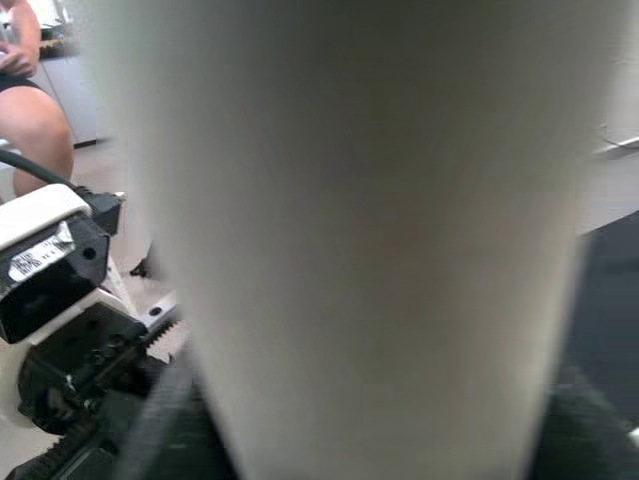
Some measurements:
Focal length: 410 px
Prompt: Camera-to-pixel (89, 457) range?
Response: 158 millimeters

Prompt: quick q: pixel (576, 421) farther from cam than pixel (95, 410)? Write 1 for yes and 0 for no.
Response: 0

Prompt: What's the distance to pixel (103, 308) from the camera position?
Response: 160 millimeters

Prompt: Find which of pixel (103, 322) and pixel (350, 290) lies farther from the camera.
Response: Pixel (103, 322)

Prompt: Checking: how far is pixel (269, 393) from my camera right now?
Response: 58 millimeters

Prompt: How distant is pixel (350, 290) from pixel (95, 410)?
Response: 154 millimeters

